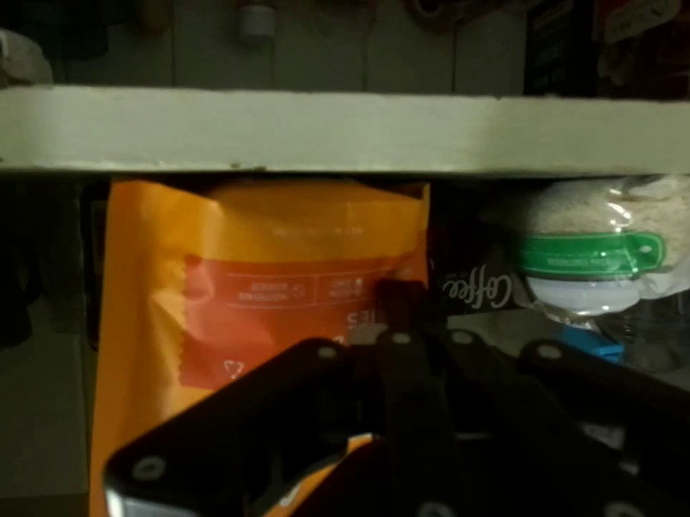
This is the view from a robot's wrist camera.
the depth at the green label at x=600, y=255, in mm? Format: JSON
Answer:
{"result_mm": 219}
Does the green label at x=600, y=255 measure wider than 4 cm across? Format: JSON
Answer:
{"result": false}
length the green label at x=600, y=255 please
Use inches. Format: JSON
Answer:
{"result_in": 2.5}
